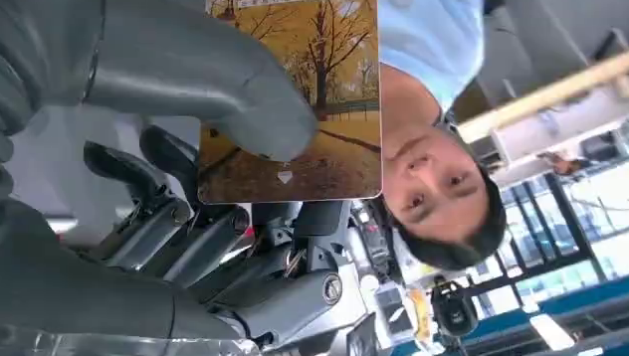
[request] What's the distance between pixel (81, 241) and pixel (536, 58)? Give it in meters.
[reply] roughly 2.51 m
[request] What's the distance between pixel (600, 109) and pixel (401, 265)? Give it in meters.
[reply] roughly 1.59 m
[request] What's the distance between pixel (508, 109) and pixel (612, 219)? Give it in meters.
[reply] roughly 3.38 m
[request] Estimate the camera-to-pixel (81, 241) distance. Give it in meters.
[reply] roughly 1.14 m
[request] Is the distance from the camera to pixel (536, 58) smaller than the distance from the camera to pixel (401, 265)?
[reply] no
